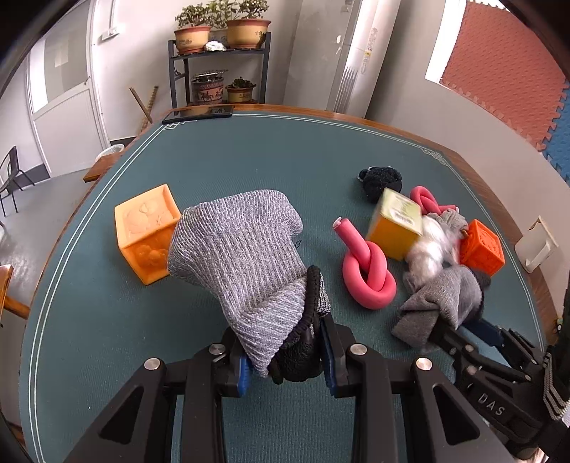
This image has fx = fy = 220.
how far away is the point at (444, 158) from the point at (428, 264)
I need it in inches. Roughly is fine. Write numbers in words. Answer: Twenty inches.
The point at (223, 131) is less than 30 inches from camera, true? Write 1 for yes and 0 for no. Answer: 1
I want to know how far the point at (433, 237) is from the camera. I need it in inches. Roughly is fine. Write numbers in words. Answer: Seven inches.
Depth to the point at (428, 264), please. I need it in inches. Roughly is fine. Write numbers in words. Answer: Seven inches.
